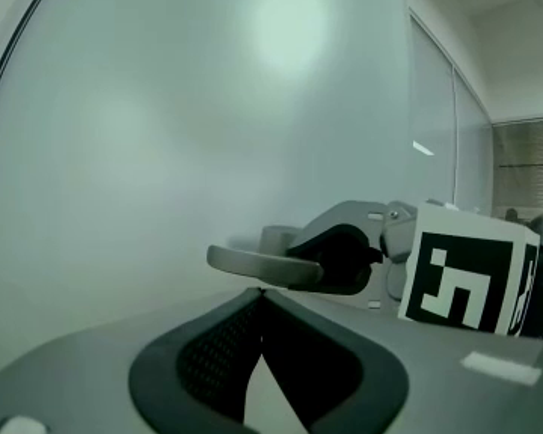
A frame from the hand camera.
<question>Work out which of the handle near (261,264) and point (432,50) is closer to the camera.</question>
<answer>the handle near (261,264)</answer>
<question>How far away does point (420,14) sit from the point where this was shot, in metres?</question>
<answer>Point (420,14) sits about 1.081 metres away.</answer>
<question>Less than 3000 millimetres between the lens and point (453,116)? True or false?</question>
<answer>True</answer>
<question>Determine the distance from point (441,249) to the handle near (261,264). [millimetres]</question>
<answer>~139 millimetres</answer>
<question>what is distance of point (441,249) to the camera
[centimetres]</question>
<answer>Around 11.1 centimetres.</answer>
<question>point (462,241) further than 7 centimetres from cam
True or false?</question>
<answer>True</answer>
